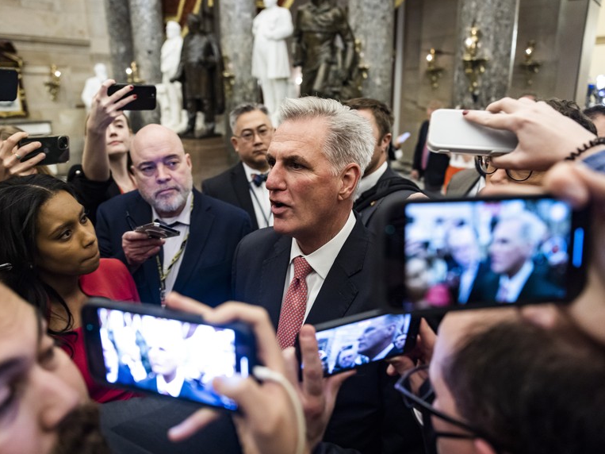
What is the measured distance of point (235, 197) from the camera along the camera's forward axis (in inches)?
145

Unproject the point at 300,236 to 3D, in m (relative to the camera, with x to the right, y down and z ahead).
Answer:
(-0.01, 0.04, 1.69)

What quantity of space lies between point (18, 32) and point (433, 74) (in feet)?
30.9

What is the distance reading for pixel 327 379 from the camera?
919mm

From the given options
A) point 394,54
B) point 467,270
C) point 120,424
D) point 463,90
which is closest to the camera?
point 467,270

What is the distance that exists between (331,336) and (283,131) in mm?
1077

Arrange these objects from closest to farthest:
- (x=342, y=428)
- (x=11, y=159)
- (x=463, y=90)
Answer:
(x=342, y=428) < (x=11, y=159) < (x=463, y=90)

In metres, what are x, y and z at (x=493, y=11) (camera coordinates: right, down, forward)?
(2.74, -3.10, 6.27)

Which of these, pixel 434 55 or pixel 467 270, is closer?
pixel 467 270

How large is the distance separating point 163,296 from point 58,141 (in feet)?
3.27

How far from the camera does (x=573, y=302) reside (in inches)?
25.3

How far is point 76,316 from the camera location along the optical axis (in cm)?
164

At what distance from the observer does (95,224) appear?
9.27 ft

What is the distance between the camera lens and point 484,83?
6.47 metres

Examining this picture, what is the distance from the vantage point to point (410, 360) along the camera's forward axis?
40.5 inches

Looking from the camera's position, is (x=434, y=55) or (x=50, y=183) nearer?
(x=50, y=183)

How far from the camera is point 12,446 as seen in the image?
60 centimetres

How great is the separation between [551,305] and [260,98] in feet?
30.1

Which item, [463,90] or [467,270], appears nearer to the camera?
[467,270]

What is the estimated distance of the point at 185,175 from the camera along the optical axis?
2.58m

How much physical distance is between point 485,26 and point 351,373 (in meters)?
6.81

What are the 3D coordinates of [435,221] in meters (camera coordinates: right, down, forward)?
(0.20, -0.01, 0.65)

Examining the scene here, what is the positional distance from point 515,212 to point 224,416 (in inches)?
24.7
